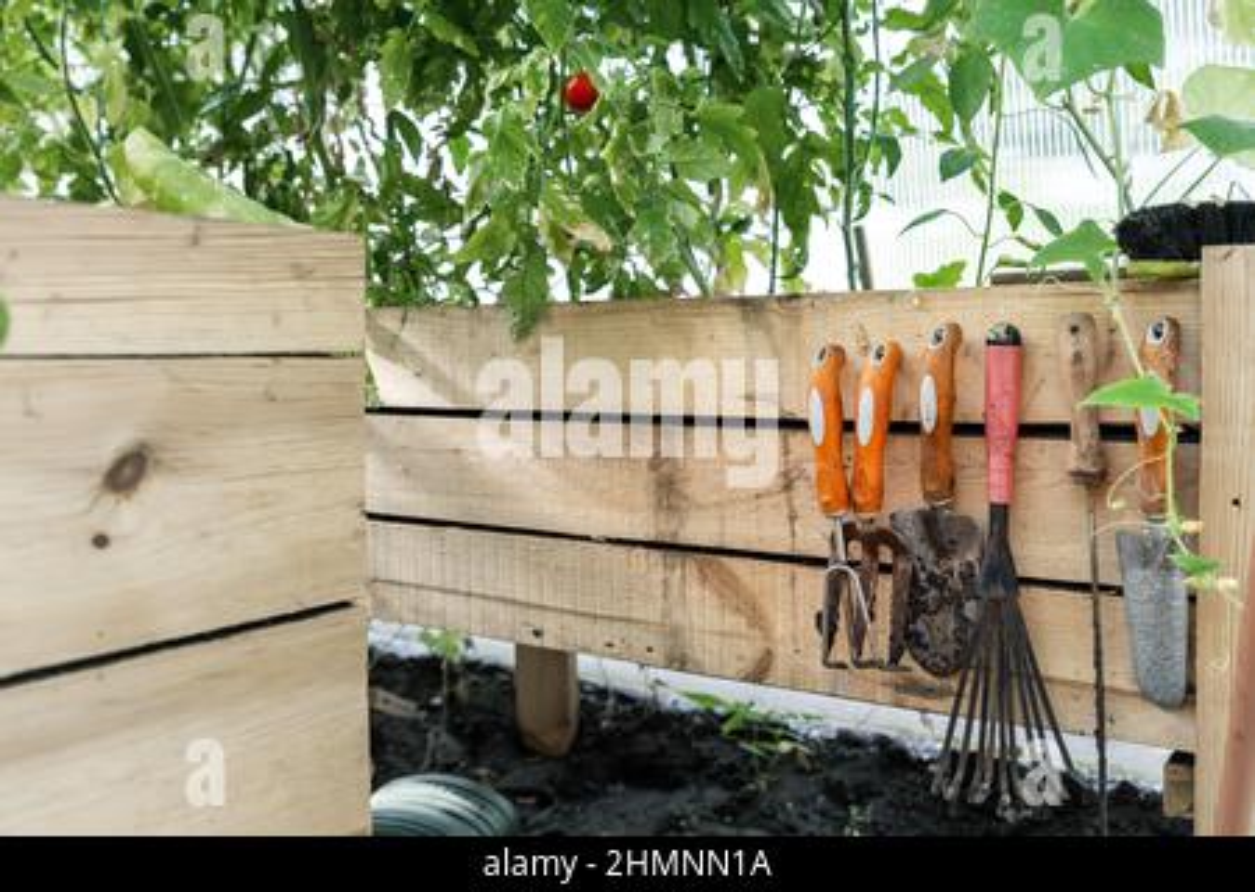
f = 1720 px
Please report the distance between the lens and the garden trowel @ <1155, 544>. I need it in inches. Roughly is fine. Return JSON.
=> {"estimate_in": 53}
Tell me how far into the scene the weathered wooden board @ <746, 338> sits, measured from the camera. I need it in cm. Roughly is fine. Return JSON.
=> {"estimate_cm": 160}
